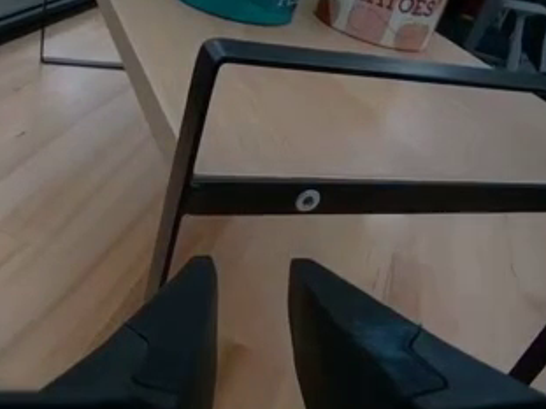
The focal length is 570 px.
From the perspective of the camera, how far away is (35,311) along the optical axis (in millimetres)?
271

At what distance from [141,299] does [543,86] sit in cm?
21.3

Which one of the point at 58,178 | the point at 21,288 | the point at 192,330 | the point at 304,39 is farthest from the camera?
the point at 58,178

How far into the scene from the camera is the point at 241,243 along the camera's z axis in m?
0.365

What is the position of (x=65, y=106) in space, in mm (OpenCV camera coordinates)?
(-168, -79, 441)

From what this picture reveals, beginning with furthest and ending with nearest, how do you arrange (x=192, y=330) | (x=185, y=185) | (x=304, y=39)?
(x=304, y=39)
(x=185, y=185)
(x=192, y=330)

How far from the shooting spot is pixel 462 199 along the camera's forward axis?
0.184 metres

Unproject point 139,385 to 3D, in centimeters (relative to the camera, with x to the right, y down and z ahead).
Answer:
(-1.4, 1.9, 5.9)

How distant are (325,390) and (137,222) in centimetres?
28.1

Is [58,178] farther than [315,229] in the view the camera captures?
No

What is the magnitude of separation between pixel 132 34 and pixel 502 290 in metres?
0.313

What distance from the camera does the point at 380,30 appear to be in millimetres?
278

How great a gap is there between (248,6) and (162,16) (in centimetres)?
4.0

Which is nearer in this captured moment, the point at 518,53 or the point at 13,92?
the point at 13,92

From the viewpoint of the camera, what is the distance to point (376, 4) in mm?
271

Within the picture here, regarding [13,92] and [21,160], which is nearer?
[21,160]

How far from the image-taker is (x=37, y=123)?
16.06 inches

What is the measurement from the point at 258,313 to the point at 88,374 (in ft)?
0.855

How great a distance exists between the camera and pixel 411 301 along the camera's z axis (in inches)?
14.47

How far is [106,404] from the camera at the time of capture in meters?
0.034

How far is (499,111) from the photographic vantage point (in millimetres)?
246

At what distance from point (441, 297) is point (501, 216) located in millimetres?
149

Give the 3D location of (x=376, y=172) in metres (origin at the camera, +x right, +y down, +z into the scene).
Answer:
(0.029, -0.009, 0.169)
